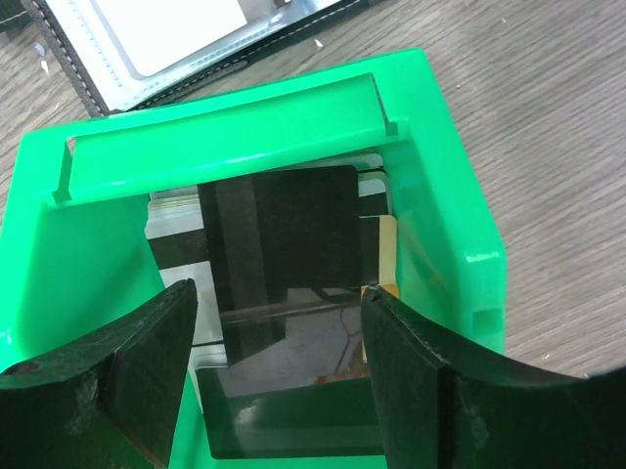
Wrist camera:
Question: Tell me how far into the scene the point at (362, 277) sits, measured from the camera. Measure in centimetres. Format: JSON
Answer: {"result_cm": 15.7}

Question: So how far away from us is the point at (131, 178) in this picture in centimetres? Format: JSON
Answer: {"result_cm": 11.1}

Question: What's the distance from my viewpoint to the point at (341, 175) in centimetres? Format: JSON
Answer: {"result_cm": 14.0}

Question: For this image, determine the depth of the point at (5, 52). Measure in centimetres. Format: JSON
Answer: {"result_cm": 13.8}

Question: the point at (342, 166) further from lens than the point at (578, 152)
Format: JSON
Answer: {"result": false}

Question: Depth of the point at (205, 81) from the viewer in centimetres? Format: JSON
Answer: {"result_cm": 14.4}

